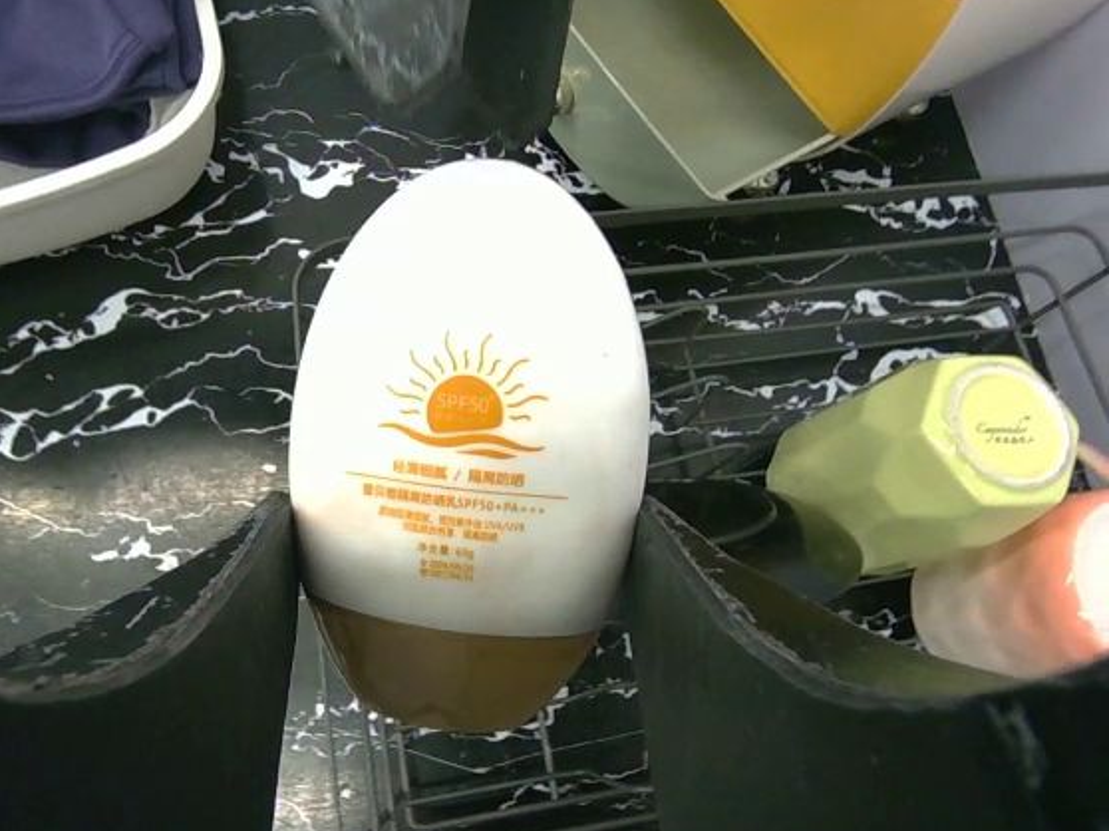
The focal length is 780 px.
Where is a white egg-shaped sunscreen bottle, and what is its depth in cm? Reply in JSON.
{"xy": [470, 428], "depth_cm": 12.0}
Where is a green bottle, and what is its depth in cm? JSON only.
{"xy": [923, 456], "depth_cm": 28.4}
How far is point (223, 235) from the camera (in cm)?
43.0
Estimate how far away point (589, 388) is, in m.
0.121
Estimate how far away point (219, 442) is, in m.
0.392
